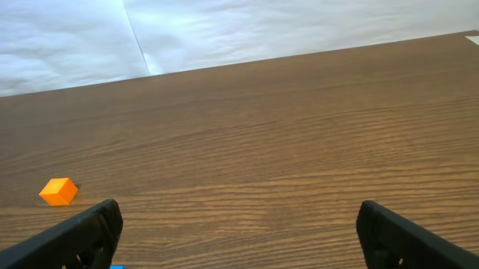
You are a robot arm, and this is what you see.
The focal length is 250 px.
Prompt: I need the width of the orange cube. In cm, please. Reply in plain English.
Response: It measures about 3.9 cm.

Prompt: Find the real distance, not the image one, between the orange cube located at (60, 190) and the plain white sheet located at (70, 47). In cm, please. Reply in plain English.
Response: About 42.6 cm.

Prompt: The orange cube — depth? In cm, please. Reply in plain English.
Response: Its depth is about 31.8 cm.

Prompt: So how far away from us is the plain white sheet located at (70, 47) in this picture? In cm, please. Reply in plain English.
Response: About 58.3 cm from the camera.

